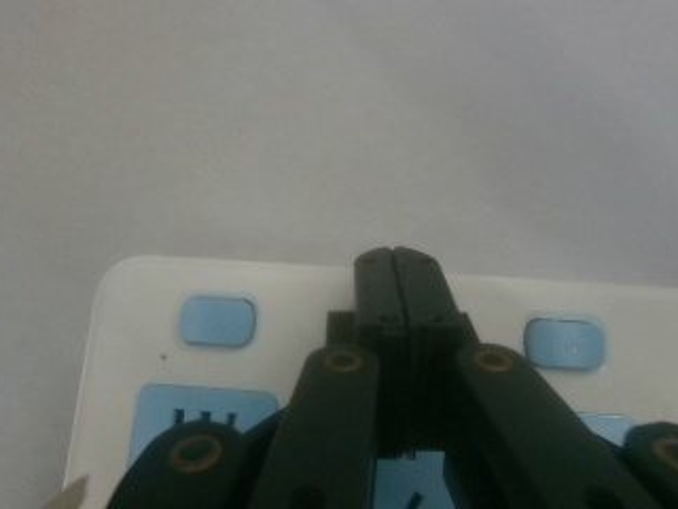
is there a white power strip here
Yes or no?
yes
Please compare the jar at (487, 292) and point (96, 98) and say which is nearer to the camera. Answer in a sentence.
I can't see the jar here.
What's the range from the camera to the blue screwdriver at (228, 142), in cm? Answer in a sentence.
I can't spot any blue screwdriver.
